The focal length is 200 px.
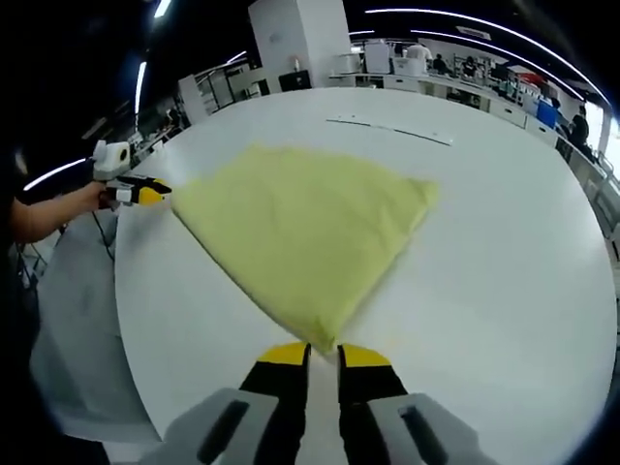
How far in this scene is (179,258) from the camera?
208mm

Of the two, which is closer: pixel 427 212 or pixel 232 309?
pixel 232 309

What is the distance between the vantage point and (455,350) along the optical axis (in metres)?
0.11

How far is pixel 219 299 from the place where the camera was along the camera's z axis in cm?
16.3

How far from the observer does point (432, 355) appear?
0.11 m

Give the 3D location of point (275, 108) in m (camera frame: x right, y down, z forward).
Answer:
(-0.177, -0.556, 0.663)

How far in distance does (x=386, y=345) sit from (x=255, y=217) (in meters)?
0.18

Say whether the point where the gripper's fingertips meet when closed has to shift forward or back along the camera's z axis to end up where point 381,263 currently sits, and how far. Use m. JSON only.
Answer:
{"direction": "forward", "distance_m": 0.031}

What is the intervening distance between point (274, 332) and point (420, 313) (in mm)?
107

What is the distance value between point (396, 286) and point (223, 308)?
0.14 meters

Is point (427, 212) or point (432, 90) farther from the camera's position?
point (432, 90)

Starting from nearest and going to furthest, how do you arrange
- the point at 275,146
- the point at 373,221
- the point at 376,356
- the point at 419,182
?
the point at 376,356
the point at 373,221
the point at 419,182
the point at 275,146

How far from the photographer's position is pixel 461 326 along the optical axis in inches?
4.52

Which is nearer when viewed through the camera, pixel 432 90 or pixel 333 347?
pixel 333 347

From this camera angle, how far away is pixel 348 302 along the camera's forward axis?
14.3cm

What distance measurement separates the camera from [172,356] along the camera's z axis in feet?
0.43

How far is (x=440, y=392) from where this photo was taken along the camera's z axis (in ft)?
0.30

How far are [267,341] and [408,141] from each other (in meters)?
0.36

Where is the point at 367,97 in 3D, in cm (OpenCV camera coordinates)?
(17.8, -56.7, 59.9)

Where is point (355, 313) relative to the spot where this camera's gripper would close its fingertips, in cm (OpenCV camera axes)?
(1.3, -0.9, 1.1)

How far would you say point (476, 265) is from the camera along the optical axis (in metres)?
0.14

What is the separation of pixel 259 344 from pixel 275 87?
316.4 cm

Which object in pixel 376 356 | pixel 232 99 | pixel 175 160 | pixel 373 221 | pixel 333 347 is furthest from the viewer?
pixel 232 99

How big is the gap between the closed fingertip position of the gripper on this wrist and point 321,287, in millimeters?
39

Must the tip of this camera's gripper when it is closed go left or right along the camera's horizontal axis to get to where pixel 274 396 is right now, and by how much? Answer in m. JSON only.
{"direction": "left", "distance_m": 0.028}

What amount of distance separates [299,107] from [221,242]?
641mm

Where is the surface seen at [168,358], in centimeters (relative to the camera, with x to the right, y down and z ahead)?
(-14.0, 10.2, 12.9)
